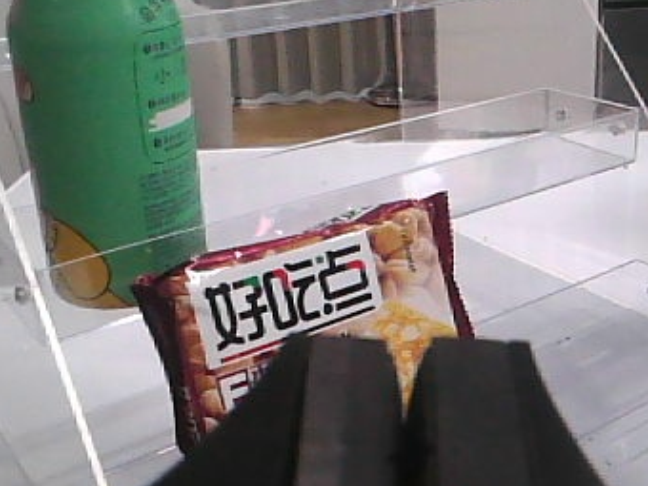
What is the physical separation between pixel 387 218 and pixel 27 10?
161mm

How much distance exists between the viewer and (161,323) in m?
0.354

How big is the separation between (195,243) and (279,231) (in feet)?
0.116

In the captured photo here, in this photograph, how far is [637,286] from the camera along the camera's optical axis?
0.598m

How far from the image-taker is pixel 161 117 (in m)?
0.370

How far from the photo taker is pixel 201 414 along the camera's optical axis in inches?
14.08

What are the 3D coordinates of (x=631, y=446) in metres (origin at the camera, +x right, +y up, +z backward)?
(0.147, -0.098, -0.443)

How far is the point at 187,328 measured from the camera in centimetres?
35.4

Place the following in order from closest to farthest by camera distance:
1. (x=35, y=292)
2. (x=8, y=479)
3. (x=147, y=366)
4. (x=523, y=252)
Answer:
(x=35, y=292)
(x=8, y=479)
(x=147, y=366)
(x=523, y=252)

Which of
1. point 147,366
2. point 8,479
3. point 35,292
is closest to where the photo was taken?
point 35,292

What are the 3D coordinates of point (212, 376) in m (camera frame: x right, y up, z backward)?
(-0.041, -0.049, -0.357)

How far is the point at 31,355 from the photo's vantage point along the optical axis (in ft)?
1.892

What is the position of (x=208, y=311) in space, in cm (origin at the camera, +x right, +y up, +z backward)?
(-4.3, -2.5, -35.6)

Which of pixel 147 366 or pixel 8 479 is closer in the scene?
pixel 8 479

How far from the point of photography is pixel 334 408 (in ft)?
0.327

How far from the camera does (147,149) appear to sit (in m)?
0.371

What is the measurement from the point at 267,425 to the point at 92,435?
1.382 ft

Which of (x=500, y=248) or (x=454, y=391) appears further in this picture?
(x=500, y=248)

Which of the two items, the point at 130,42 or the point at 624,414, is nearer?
the point at 130,42

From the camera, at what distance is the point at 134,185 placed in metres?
0.373

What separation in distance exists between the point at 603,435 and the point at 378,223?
0.163 meters

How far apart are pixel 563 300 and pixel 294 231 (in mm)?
253

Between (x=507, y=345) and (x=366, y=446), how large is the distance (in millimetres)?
26
